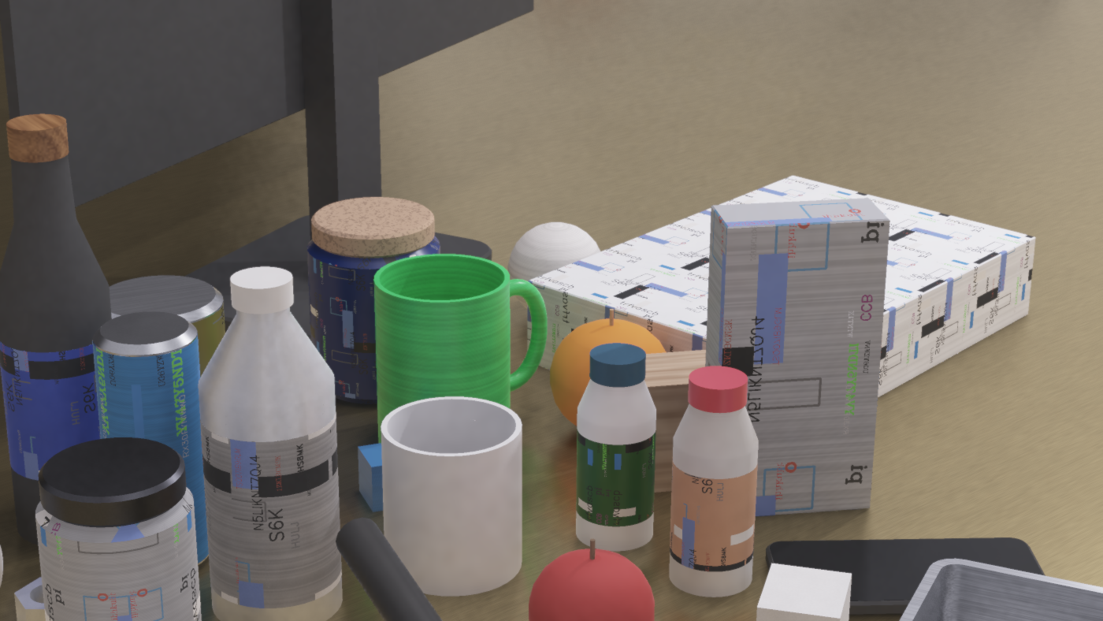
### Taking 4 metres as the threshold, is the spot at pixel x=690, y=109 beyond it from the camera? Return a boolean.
False

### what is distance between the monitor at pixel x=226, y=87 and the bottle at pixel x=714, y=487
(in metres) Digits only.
0.47

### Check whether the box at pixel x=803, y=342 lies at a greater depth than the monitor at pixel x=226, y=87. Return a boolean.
False

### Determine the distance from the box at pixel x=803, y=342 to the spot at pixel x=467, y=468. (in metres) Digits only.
0.20

